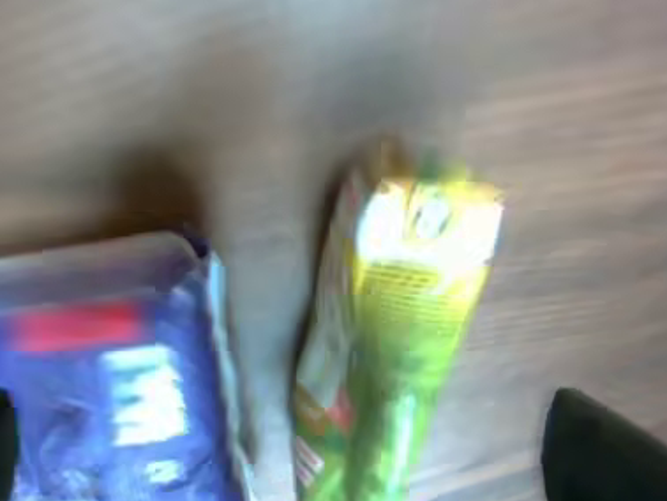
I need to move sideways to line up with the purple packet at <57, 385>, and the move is 63 mm left.
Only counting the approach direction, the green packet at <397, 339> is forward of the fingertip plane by 64 mm.
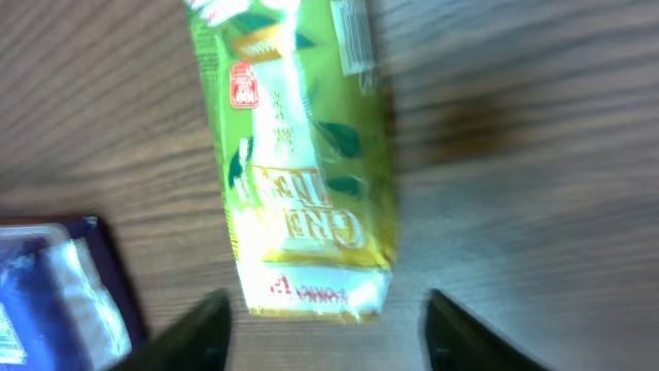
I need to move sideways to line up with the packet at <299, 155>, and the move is 9 mm left.
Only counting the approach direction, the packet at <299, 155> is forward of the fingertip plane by 27 mm.
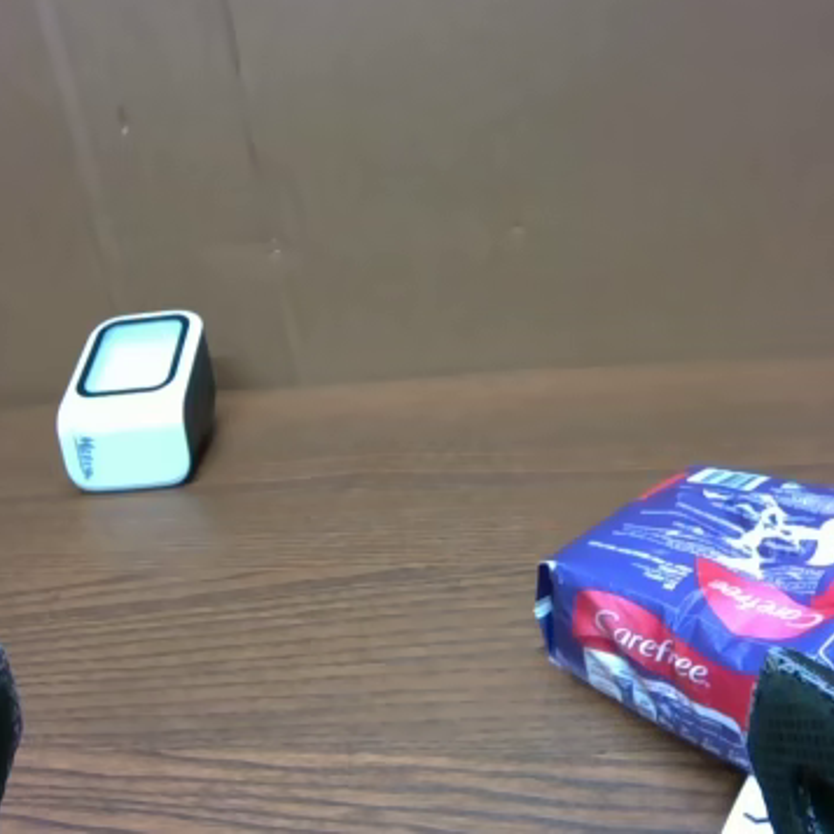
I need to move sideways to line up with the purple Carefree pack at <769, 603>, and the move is 133 mm right.
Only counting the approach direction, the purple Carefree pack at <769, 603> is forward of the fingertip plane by 136 mm.
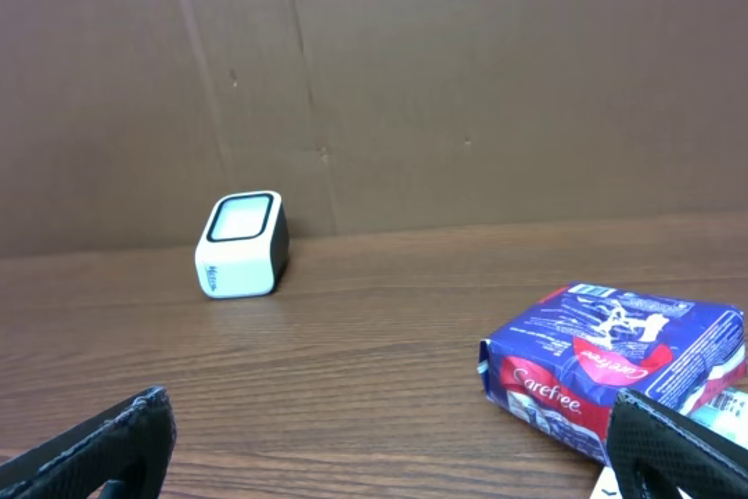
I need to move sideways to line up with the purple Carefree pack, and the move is 132 mm right.
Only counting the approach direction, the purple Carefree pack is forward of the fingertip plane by 138 mm.
